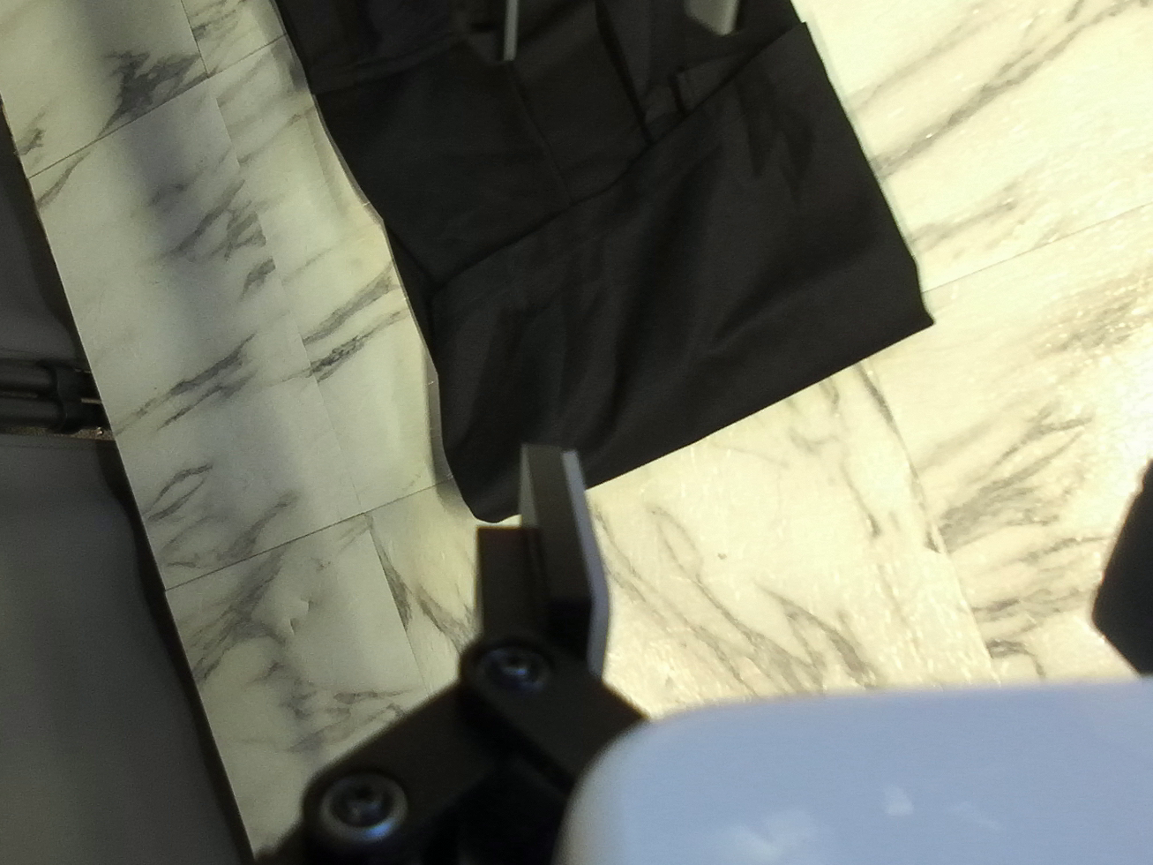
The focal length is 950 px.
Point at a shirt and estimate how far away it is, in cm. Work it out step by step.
Position in the image: (685, 275)
Opposite edges: (393, 254), (832, 87)
Size in the image = √((832 − 393)² + (254 − 87)²) = 470 px
Physical size ≈ 26.0 cm
Depth = focal length × physical size / size in the image = 950 × 26.0 / 470 = 52.6 cm
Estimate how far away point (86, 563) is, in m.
0.62
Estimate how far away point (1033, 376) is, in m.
0.49
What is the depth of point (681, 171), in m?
0.53
